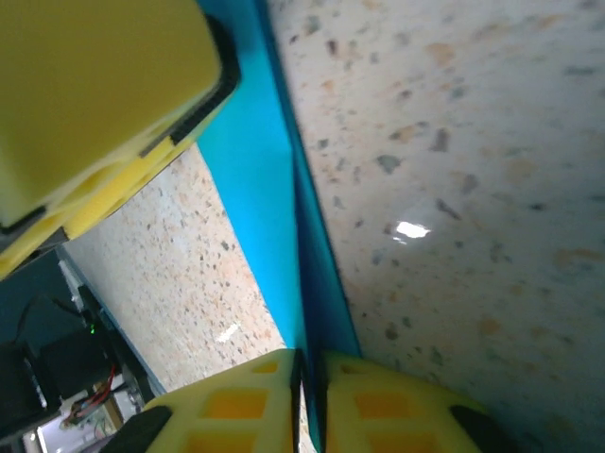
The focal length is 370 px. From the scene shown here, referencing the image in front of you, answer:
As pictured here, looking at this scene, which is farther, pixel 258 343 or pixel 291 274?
pixel 258 343

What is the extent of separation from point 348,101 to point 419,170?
17 mm

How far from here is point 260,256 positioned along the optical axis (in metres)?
0.100

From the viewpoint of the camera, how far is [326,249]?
0.257 feet

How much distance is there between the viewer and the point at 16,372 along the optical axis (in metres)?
0.347

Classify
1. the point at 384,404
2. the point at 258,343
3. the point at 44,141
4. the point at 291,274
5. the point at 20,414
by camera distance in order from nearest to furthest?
the point at 44,141
the point at 384,404
the point at 291,274
the point at 258,343
the point at 20,414

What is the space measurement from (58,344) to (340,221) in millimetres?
432

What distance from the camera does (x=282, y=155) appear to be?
78mm

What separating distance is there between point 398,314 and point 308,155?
0.036 m

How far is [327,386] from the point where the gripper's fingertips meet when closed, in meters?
0.022

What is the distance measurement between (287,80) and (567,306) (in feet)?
0.192

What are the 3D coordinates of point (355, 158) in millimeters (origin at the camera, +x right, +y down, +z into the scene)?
(9, -13, 65)

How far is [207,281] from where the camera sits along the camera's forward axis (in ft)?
0.460

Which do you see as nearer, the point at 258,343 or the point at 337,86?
the point at 337,86

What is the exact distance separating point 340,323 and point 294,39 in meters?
0.059

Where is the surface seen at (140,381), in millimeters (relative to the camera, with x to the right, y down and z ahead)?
(-157, 145, 351)

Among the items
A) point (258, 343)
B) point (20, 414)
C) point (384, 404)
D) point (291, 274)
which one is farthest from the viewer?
point (20, 414)

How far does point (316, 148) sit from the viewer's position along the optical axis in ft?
0.235

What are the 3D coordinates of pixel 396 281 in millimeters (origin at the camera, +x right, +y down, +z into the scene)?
(17, 9, 68)

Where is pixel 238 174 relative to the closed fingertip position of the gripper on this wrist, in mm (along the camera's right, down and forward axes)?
(-18, -49, 1)

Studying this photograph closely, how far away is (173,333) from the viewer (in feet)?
0.689

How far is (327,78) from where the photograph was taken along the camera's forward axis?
0.209 feet

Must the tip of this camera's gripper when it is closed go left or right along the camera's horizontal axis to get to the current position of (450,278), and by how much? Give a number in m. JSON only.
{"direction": "right", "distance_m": 0.022}

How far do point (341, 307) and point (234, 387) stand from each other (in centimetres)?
2.8

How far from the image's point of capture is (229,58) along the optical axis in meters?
0.075

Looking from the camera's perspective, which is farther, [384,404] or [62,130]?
[384,404]

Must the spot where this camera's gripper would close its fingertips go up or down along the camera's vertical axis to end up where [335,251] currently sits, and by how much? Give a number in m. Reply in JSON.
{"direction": "up", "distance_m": 0.030}
